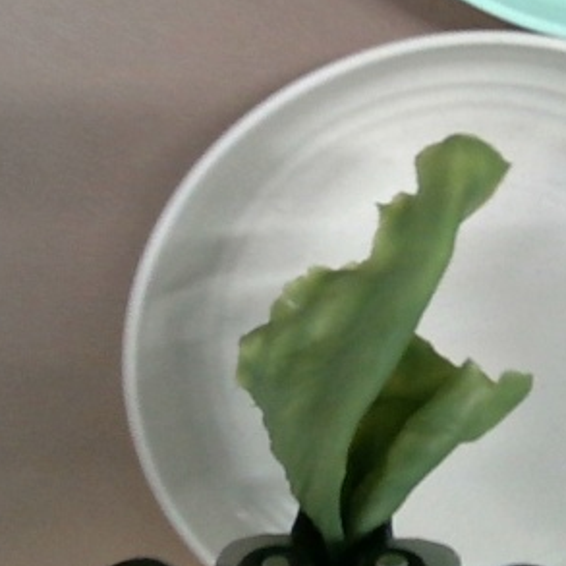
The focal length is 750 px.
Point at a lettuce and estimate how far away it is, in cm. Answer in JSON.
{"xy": [364, 408], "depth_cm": 13.4}
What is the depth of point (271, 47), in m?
0.209
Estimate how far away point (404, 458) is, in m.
0.137
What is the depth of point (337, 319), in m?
0.136
